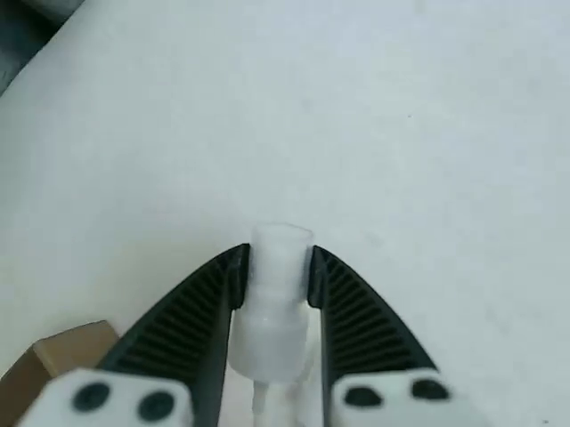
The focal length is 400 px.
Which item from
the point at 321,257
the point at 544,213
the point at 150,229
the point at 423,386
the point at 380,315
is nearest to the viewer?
the point at 423,386

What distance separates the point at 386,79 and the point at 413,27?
0.105ft

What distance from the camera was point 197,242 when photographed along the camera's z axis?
0.260 metres

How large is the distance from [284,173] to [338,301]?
14.4 cm

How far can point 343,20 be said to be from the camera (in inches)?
9.41

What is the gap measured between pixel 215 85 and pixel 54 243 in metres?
0.165

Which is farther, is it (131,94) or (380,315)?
(131,94)

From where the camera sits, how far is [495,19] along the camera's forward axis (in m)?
0.215

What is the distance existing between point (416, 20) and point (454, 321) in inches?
6.58

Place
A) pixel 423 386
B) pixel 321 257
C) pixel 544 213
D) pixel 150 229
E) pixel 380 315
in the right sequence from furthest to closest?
pixel 150 229
pixel 544 213
pixel 321 257
pixel 380 315
pixel 423 386

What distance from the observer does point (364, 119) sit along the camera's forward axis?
232mm

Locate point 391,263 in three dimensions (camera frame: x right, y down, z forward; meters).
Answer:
(0.054, 0.028, 0.223)

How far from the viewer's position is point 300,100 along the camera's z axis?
0.245 m

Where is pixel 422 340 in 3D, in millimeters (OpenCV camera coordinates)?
(68, 68, 216)

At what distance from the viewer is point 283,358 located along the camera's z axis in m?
0.137

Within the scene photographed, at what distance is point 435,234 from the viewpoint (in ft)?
0.713

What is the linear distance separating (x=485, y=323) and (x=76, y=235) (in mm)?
271

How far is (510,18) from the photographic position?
212 mm

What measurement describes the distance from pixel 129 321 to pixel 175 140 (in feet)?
0.415

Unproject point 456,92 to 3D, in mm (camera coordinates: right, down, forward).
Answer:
(88, -66, 218)

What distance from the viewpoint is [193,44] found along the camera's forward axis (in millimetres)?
268

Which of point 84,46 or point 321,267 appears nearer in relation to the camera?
point 321,267
